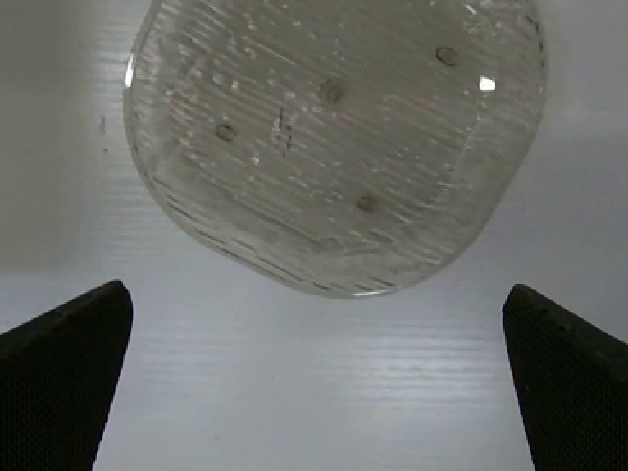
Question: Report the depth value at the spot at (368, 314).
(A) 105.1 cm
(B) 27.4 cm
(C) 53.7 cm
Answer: (B)

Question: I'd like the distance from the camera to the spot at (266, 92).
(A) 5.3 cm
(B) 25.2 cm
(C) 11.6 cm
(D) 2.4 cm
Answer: (B)

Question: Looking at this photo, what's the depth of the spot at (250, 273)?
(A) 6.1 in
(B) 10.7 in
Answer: (B)

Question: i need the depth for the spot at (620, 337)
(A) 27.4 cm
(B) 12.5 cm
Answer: (A)

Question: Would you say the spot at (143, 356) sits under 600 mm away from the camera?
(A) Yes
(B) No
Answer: (A)

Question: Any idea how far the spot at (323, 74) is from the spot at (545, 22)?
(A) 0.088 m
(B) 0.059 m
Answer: (A)

